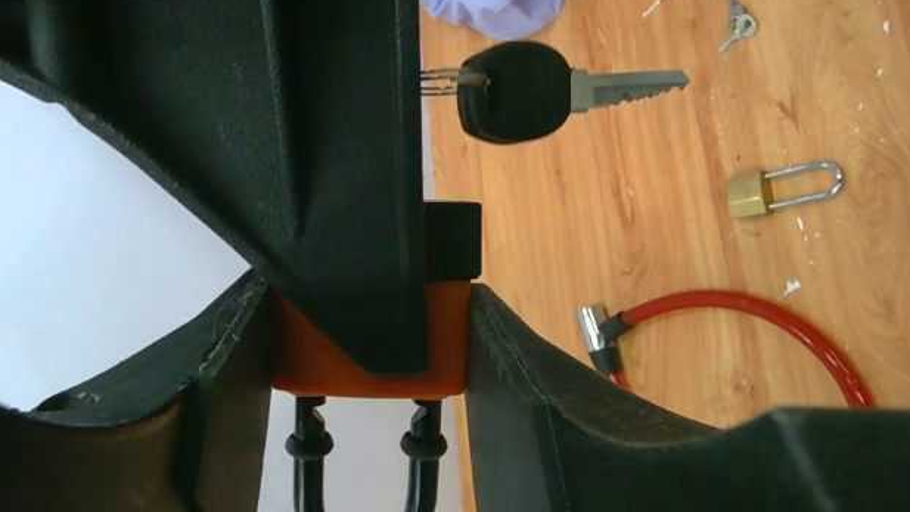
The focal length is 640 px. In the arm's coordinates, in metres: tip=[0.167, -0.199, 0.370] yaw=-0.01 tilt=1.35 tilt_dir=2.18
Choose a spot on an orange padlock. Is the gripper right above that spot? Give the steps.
Orange padlock: at (447, 341)
Spot straight below the gripper: right of the picture
Gap right in the picture ≈ 0.023 m, ignoring height (the point only appears left of the landing spot because of the viewpoint)
Gap up in the picture ≈ -0.009 m
Picture right, in the arm's axes = (cos(yaw), sin(yaw)) = (cos(-0.01), sin(-0.01)) = (1.000, -0.010)
Picture up, in the arm's axes = (-sin(yaw), cos(yaw)) = (0.010, 1.000)
Move = gap right × picture right + gap up × picture up = 0.023 × (1.000, -0.010) + (-0.009) × (0.010, 1.000) = (0.023, -0.009) m
Goal = tip + move = (0.167, -0.199) + (0.023, -0.009) = (0.190, -0.208) m
Length of the move = √(0.023² + (-0.009)²) = 0.025 m
Lined up (within 0.02 m)? 0.025 ≥ 0.02, so no
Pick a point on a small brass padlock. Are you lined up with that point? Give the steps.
Small brass padlock: at (772, 188)
Spot straight below the gripper: right of the picture
Gap right in the picture ≈ -0.167 m
Gap up in the picture ≈ 0.052 m
Picture right, in the arm's axes = (cos(yaw), sin(yaw)) = (cos(-0.01), sin(-0.01)) = (1.000, -0.010)
Picture up, in the arm's axes = (-sin(yaw), cos(yaw)) = (0.010, 1.000)
Move = gap right × picture right + gap up × picture up = -0.167 × (1.000, -0.010) + 0.052 × (0.010, 1.000) = (-0.166, 0.054) m
Goal = tip + move = (0.167, -0.199) + (-0.166, 0.054) = (0.001, -0.145) m
Length of the move = √((-0.166)² + 0.054²) = 0.175 m
Lined up (within 0.02 m)? 0.175 ≥ 0.02, so no
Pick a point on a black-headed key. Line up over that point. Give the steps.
Black-headed key: at (513, 95)
Spot straight below the gripper: right of the picture
Gap right in the picture ≈ 0.025 m, ignoring height (the point only appears left of the landing spot because of the viewpoint)
Gap up in the picture ≈ 0.043 m
Picture right, in the arm's axes = (cos(yaw), sin(yaw)) = (cos(-0.01), sin(-0.01)) = (1.000, -0.010)
Picture up, in the arm's axes = (-sin(yaw), cos(yaw)) = (0.010, 1.000)
Move = gap right × picture right + gap up × picture up = 0.025 × (1.000, -0.010) + 0.043 × (0.010, 1.000) = (0.025, 0.043) m
Goal = tip + move = (0.167, -0.199) + (0.025, 0.043) = (0.192, -0.156) m
Length of the move = √(0.025² + 0.043²) = 0.050 m
Lined up before moving (within 0.02 m)? 0.050 ≥ 0.02, so no
